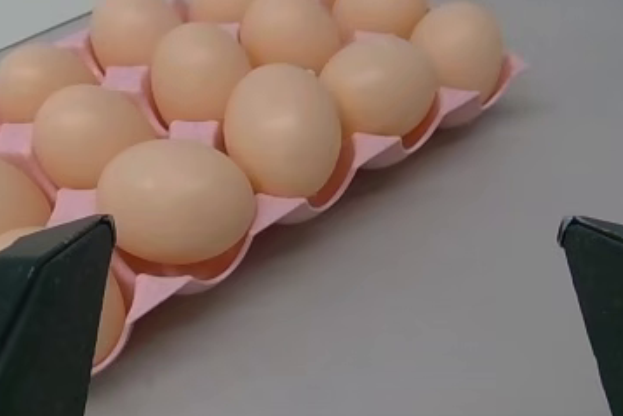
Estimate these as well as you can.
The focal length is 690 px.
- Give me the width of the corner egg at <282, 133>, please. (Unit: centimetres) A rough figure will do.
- Somewhere near 4 centimetres.
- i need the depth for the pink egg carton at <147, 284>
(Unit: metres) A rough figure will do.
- Maybe 0.20 metres.
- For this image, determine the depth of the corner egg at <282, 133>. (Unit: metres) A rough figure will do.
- I'd estimate 0.21 metres.
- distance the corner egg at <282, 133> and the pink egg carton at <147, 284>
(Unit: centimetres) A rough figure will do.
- Estimated: 6 centimetres.
